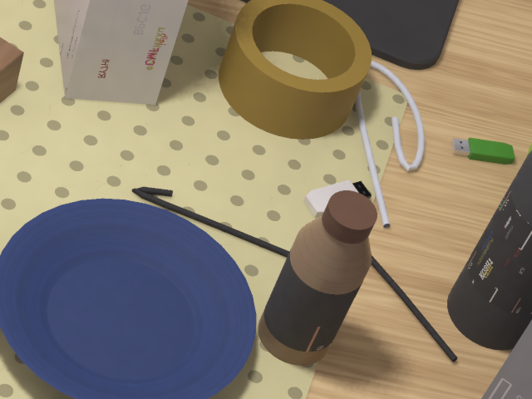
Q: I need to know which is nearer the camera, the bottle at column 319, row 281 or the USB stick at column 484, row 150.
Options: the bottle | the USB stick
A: the bottle
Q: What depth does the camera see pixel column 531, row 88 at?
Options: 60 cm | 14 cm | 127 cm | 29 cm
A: 127 cm
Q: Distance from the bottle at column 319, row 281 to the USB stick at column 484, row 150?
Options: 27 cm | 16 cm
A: 27 cm
